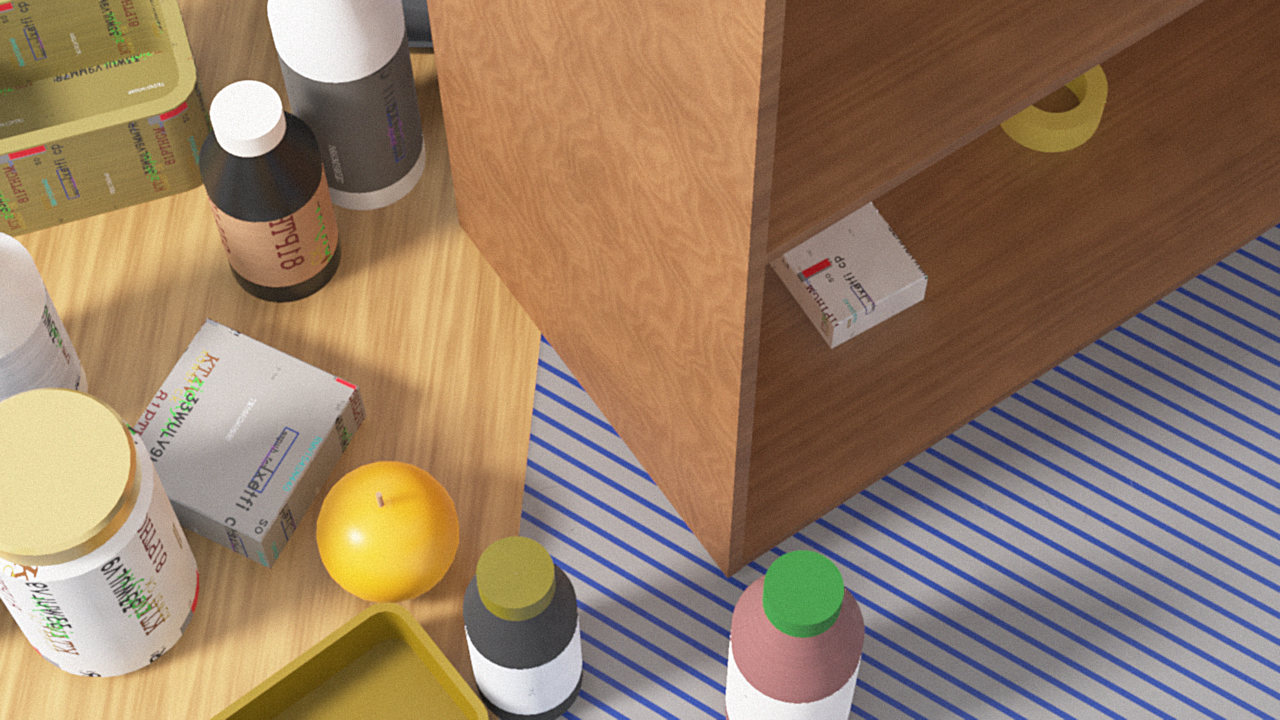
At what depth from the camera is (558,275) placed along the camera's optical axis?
1000 mm

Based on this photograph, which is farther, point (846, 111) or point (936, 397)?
point (936, 397)

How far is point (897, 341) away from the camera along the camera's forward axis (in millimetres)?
1067

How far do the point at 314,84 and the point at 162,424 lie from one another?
0.16 metres

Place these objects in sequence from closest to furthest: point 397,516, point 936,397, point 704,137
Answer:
1. point 704,137
2. point 397,516
3. point 936,397

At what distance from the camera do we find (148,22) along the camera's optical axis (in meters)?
1.13

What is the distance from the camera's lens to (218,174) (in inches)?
39.84

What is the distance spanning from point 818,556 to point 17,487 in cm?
30.7

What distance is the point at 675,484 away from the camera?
3.326 feet

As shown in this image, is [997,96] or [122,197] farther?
[122,197]

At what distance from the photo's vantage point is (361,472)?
992mm

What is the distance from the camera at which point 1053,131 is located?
1.10 metres

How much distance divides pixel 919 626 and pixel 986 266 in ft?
0.59

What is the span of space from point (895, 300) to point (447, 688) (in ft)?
0.88

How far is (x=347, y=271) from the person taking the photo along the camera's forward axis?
1.09m

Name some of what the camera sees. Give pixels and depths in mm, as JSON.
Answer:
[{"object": "box", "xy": [246, 439], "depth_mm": 1021}]

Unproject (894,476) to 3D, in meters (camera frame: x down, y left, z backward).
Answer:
(0.052, -0.113, -1.044)

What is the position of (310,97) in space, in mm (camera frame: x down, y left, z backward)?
(-116, 145, -1034)
